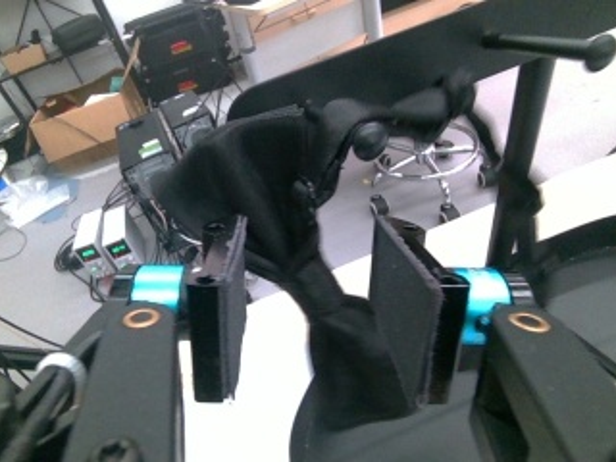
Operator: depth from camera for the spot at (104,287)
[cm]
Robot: 136 centimeters
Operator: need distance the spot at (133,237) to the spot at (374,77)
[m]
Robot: 1.43 meters
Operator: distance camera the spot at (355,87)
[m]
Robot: 0.13 meters
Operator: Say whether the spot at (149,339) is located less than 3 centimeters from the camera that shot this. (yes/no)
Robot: no
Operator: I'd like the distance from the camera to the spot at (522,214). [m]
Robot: 0.21 meters
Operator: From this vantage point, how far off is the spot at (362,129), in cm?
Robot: 13 centimeters
